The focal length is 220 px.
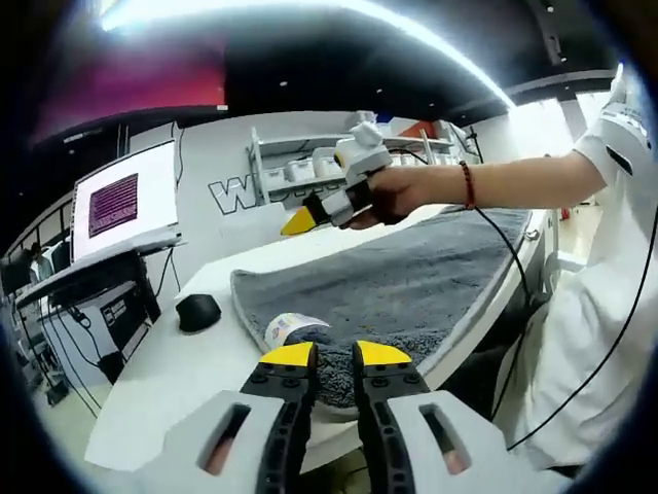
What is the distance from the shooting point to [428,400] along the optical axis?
5.4 cm

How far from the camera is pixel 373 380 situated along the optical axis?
0.238ft

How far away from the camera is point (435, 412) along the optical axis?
0.05 meters

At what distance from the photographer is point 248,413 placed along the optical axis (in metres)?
0.05

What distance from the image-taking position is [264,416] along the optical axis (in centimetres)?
5.0

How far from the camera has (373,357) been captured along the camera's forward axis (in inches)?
3.49

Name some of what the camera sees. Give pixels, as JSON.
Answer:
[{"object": "grey towel", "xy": [411, 283]}, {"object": "white table", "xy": [165, 381]}]

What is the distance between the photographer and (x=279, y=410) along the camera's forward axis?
0.175 ft

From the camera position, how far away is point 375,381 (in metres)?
0.07
